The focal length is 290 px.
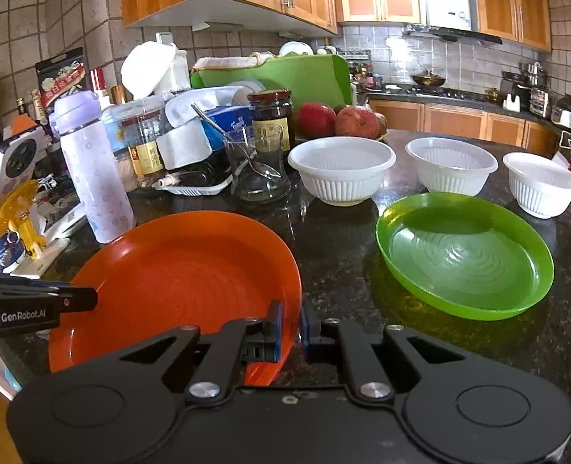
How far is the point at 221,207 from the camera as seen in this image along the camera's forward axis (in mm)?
367

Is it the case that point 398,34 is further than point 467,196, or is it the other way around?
point 398,34

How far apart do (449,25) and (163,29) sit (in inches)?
93.40

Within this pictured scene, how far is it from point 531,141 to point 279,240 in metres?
2.857

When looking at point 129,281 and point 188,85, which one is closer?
point 129,281

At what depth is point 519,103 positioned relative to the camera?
5.787 feet

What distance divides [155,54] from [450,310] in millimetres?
539

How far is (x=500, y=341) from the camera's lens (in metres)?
0.157

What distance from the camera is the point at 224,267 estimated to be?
187 millimetres

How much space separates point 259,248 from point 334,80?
0.553 m

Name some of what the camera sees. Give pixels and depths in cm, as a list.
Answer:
- green plate (464, 253): 23.9 cm
- dark counter (339, 253): 26.8 cm

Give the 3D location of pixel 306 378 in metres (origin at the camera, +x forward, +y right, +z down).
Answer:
(0.165, 0.013, 0.091)

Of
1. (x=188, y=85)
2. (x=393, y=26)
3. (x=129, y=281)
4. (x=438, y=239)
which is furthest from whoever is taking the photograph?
(x=393, y=26)

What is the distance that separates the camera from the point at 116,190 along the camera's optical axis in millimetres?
314

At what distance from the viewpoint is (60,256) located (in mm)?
314

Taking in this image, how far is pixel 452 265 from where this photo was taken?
0.230 metres

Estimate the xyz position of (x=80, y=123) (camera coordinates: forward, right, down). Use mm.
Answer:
(250, -232, -123)

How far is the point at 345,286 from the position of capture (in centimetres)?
23.1
